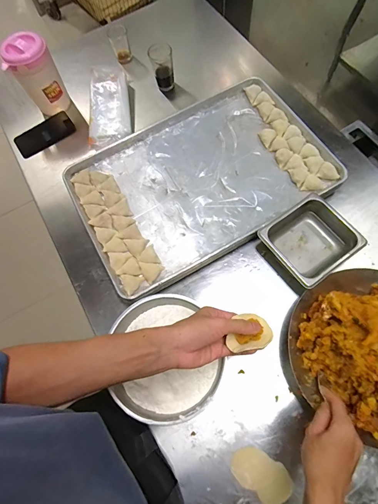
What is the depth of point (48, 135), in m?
0.886
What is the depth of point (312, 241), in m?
0.628
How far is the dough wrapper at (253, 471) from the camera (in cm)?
54.8
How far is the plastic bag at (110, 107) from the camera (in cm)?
87.6
